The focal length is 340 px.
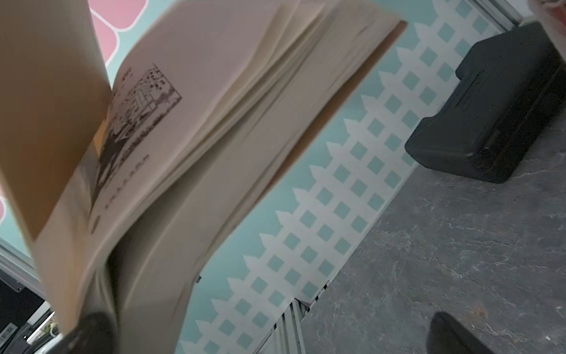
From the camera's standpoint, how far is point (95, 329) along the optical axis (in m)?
0.088

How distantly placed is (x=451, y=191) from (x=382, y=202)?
0.240m

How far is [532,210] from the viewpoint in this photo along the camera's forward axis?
404 millimetres

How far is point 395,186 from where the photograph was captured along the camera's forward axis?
773mm

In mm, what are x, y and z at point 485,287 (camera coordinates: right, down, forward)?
(229, 114, 401)

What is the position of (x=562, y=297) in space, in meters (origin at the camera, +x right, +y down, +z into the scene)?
(0.256, 0.101, 0.328)

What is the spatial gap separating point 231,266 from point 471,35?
2.333 ft

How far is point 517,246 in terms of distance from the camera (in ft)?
1.297

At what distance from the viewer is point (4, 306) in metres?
0.797

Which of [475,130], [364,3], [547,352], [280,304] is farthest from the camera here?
[280,304]

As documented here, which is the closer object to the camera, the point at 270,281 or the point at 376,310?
the point at 376,310

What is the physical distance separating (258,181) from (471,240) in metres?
0.446

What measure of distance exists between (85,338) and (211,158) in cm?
5.1

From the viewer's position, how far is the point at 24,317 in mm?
815

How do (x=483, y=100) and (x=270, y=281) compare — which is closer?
(x=483, y=100)

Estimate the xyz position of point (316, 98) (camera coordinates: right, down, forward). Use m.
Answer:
(0.009, -0.020, 0.088)

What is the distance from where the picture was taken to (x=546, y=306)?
1.102 feet

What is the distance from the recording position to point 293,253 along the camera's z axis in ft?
2.556

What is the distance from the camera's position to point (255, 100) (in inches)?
3.30

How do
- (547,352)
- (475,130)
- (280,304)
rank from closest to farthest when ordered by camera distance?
(547,352) → (475,130) → (280,304)

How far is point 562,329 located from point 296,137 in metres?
0.353

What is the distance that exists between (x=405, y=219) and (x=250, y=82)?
578mm

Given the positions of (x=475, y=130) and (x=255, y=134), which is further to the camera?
(x=475, y=130)
